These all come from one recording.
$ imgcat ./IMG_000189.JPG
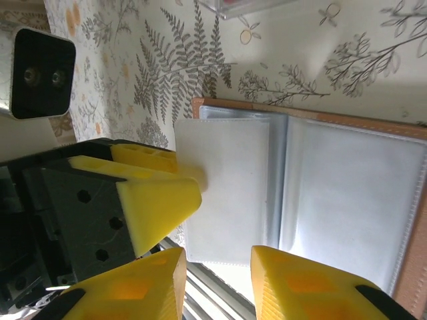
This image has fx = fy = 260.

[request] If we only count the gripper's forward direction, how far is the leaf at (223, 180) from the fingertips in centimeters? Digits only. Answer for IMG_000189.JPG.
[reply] 6.6
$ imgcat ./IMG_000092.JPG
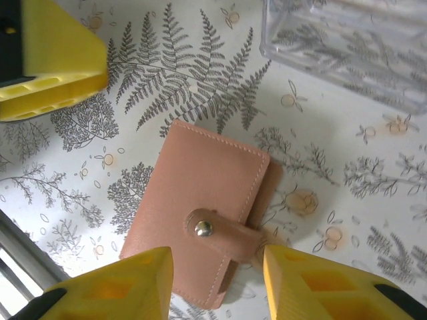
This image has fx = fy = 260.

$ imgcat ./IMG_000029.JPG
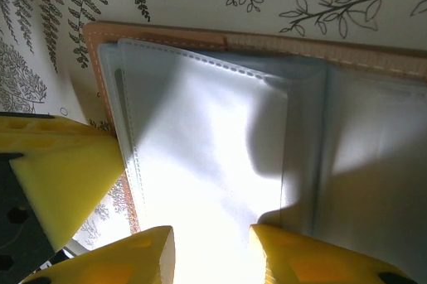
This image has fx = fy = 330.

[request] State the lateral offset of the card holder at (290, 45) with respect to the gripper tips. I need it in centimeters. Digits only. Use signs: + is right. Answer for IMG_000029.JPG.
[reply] +1.7
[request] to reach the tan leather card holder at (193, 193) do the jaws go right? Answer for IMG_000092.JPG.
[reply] No
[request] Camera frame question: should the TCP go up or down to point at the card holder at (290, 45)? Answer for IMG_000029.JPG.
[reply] up
